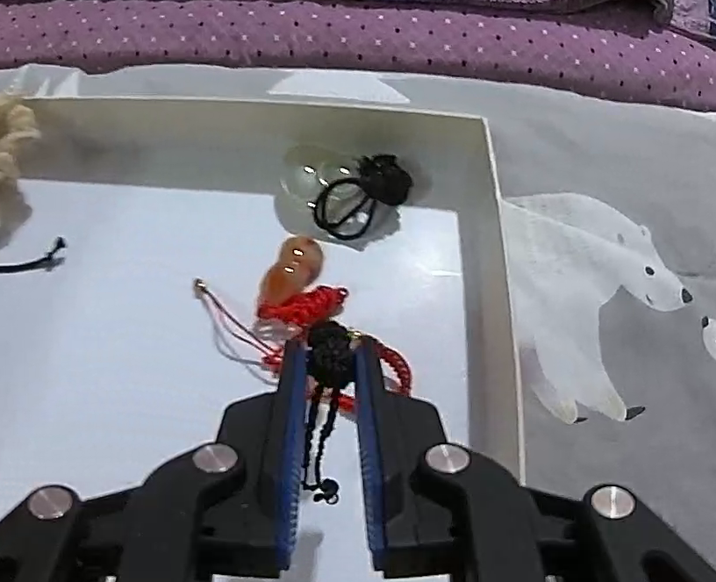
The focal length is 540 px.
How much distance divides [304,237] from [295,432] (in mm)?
133

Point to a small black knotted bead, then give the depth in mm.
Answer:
[328, 353], 127 mm

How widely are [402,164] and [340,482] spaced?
0.419ft

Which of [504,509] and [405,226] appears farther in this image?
[405,226]

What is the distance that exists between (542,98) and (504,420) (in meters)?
0.187

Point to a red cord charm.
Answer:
(304, 309)

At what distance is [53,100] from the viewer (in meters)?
0.206

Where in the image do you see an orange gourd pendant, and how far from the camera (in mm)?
(295, 265), 200 mm

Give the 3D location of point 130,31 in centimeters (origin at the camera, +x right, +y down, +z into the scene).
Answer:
(-37.4, -41.8, 75.5)

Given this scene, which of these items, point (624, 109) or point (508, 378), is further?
point (624, 109)

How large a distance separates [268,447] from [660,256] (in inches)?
7.86

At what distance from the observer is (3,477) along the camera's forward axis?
156 mm

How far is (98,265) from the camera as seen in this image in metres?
0.202

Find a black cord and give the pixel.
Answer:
[333,194]

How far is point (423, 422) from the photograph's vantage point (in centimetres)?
9.2

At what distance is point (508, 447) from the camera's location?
15.0cm

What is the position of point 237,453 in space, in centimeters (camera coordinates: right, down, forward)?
(-1.7, 2.4, 7.6)

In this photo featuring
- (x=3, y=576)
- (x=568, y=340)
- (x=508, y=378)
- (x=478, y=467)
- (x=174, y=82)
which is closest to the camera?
(x=3, y=576)

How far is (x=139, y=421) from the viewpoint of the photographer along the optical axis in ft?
0.566

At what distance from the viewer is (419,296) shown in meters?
0.203

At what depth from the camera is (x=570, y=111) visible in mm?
261
